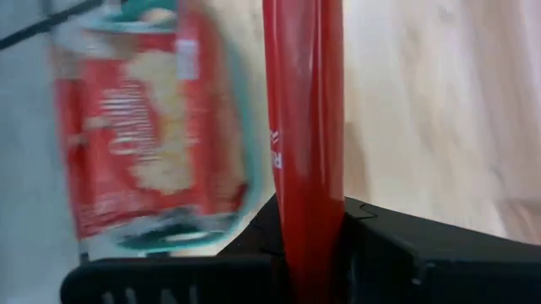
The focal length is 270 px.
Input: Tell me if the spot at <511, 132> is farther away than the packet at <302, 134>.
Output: yes
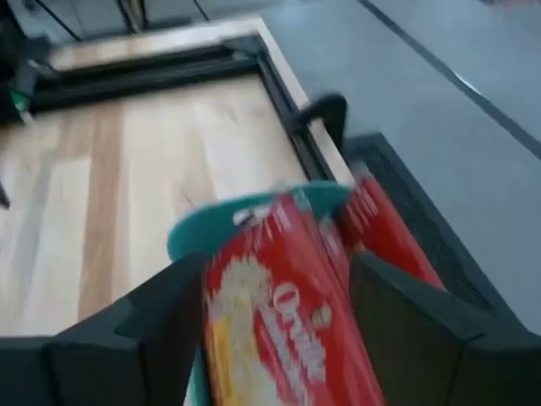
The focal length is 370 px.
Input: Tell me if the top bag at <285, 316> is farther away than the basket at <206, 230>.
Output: no
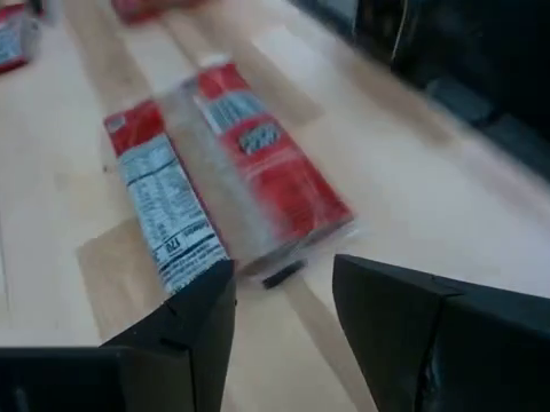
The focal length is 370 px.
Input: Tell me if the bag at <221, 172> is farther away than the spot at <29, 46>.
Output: no
